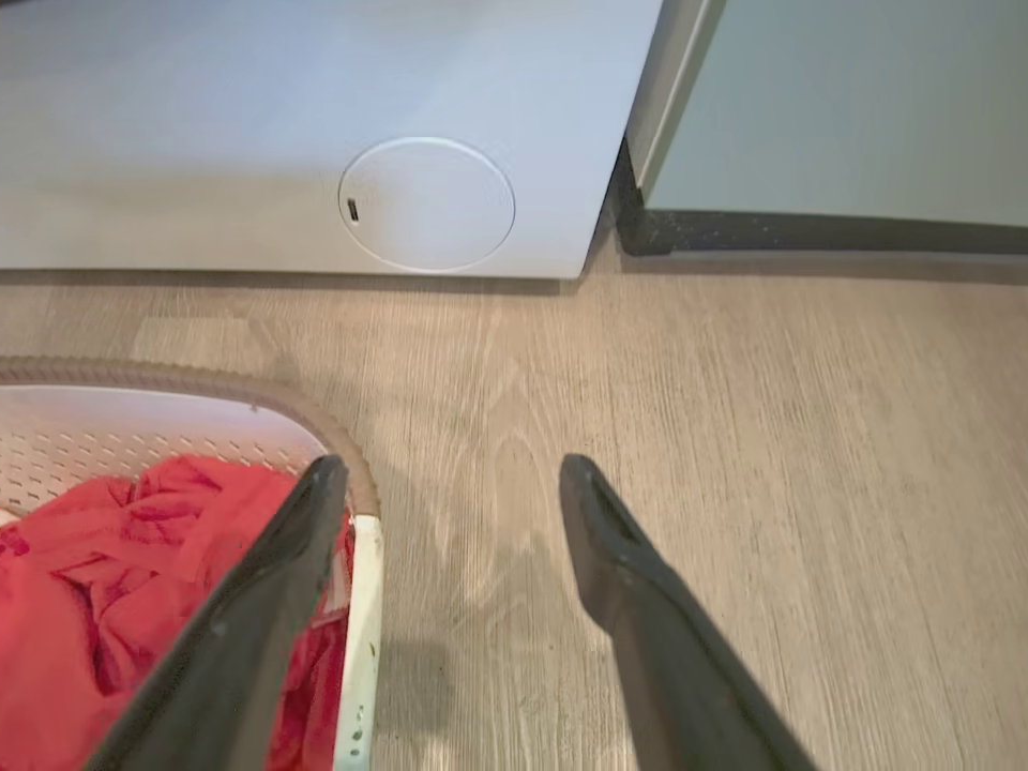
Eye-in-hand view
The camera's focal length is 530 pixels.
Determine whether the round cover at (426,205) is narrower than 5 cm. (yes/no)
no
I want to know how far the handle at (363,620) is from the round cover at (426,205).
24.4 cm
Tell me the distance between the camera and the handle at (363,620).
16.8 cm
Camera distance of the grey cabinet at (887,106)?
26.7 cm
